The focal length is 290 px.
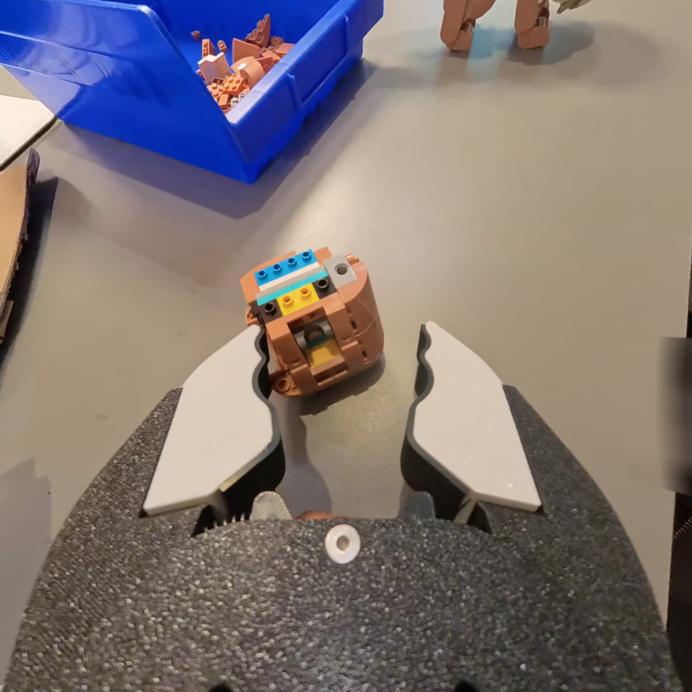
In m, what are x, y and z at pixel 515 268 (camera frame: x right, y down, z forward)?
(0.101, -0.047, 0.174)

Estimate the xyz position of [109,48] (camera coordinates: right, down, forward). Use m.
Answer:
(-0.138, -0.174, 0.170)

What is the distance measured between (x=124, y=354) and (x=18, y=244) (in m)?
0.134

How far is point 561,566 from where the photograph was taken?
0.050 metres

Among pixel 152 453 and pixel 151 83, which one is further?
pixel 151 83

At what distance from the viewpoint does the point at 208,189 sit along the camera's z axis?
0.779 feet

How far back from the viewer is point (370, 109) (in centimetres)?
25.0

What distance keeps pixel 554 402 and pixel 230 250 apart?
0.220m

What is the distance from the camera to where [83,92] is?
231mm

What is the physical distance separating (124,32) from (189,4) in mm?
283

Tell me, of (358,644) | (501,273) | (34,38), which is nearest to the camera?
(358,644)

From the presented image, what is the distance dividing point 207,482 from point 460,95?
0.322 metres

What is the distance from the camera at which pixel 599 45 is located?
24.2 cm

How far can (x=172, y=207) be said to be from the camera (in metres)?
0.234

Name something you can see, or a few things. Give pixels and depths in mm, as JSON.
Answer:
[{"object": "grey table", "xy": [505, 224], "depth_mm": 187}, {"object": "brown brick-built block", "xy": [314, 322], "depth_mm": 123}]

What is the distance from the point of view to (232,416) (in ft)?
0.258

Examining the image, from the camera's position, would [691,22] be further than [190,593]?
Yes

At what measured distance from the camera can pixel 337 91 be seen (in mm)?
266
